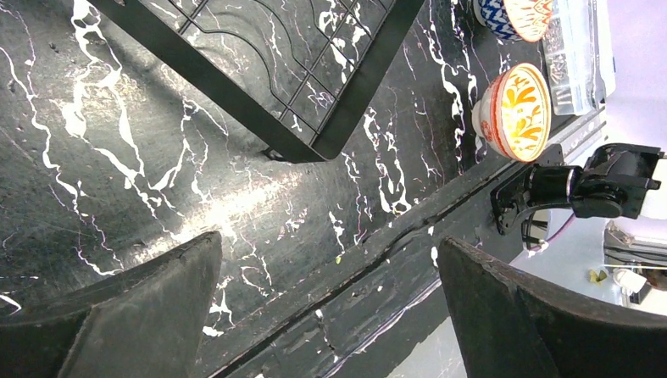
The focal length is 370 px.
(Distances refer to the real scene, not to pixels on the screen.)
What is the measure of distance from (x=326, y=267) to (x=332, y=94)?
162 mm

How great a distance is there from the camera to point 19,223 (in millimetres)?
216

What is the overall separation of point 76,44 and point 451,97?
0.370m

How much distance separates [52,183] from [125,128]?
55mm

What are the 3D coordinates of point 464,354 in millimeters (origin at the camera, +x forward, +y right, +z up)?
(120, 44, -55)

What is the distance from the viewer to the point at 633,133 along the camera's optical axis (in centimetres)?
67.3

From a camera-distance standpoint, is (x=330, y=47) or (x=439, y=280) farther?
(x=439, y=280)

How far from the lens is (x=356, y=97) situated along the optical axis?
1.018 ft

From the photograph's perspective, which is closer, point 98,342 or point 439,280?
point 98,342

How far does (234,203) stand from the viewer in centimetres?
29.2

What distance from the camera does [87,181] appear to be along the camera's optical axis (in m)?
0.235

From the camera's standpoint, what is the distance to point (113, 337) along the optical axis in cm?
7.7

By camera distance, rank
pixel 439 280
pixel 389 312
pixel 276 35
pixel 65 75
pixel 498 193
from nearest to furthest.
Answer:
1. pixel 65 75
2. pixel 276 35
3. pixel 389 312
4. pixel 439 280
5. pixel 498 193

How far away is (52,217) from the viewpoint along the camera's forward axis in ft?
0.739

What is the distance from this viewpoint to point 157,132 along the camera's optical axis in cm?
25.8

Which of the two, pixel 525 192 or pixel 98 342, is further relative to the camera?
pixel 525 192

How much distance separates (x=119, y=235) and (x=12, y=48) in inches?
4.92

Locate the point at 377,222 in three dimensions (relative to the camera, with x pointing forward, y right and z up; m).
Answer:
(0.381, 0.046, -0.035)

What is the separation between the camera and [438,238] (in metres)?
0.443

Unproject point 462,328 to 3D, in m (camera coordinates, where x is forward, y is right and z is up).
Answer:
(0.120, 0.043, -0.046)

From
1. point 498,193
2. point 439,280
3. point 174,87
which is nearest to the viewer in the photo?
point 174,87

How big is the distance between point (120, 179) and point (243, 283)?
0.399 ft

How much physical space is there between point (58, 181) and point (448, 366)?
458 mm
